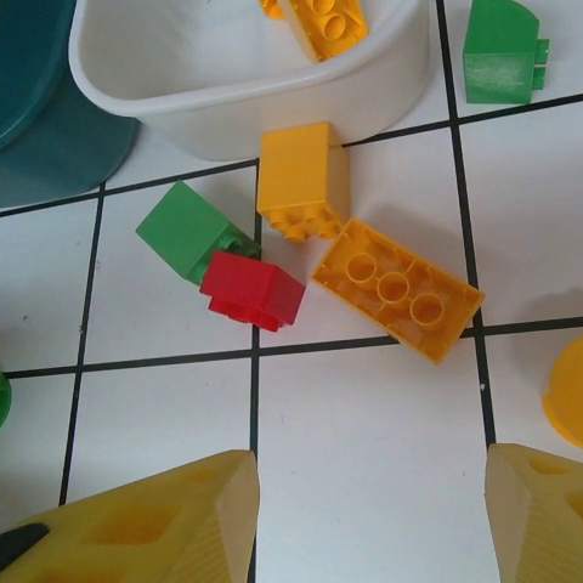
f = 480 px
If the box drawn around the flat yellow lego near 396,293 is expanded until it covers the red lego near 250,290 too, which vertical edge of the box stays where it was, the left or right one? Right.
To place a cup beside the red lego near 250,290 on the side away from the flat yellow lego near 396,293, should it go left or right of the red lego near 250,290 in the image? Left.
